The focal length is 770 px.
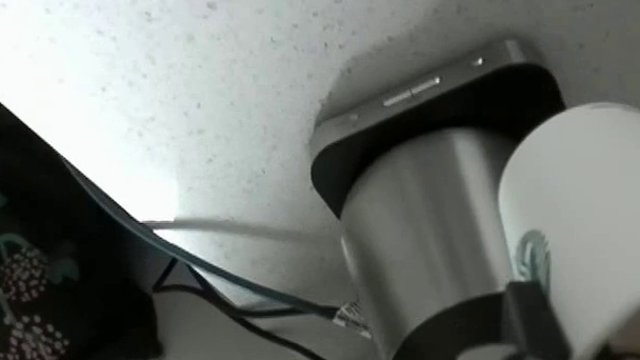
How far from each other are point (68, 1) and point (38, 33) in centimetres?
2.9

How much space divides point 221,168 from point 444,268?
19.4 centimetres

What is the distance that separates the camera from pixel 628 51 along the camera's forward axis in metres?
0.523

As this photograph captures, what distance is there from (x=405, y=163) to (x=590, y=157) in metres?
0.320

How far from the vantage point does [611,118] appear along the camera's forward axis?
194 millimetres

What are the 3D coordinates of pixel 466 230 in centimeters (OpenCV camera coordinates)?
(8.7, 2.9, 45.0)

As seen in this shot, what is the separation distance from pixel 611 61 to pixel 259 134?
0.247 metres

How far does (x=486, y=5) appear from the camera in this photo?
49.2 cm

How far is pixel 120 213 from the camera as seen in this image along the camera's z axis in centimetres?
58.1

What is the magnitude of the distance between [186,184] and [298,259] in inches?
4.43

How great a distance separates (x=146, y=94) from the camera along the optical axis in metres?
0.515

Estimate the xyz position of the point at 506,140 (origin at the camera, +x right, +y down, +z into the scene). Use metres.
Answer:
(0.124, -0.026, 0.506)

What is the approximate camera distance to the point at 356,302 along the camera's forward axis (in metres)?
0.618

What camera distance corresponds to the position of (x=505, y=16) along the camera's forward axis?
0.498 m

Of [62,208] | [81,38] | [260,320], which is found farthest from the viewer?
[62,208]

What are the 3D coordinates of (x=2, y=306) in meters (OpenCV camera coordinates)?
(-0.348, 0.142, 0.884)

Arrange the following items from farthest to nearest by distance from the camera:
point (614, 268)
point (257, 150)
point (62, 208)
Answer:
point (62, 208), point (257, 150), point (614, 268)

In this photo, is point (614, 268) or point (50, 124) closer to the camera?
point (614, 268)

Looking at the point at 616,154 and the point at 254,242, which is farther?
the point at 254,242

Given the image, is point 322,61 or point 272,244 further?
point 272,244

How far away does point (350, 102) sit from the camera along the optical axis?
52.9 centimetres

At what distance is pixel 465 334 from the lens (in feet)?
1.294

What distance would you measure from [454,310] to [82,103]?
0.894 feet
